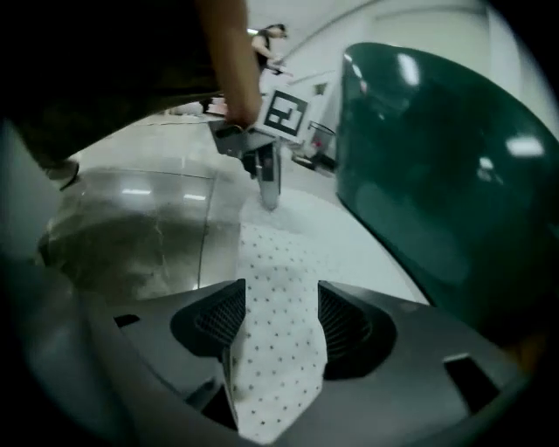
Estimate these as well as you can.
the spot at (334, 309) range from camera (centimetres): 7
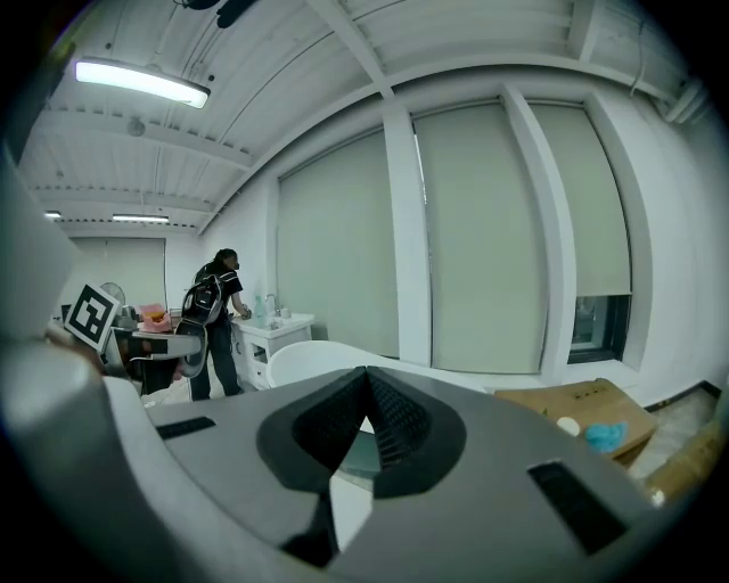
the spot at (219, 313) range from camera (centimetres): 136
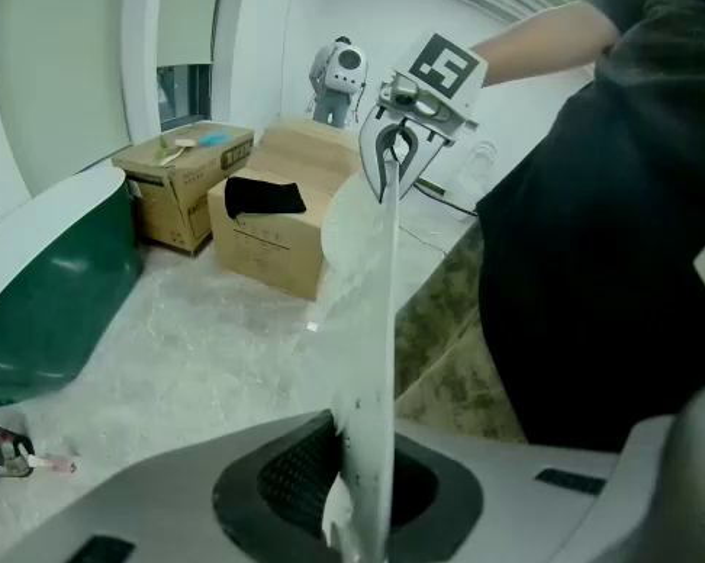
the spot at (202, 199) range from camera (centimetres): 101
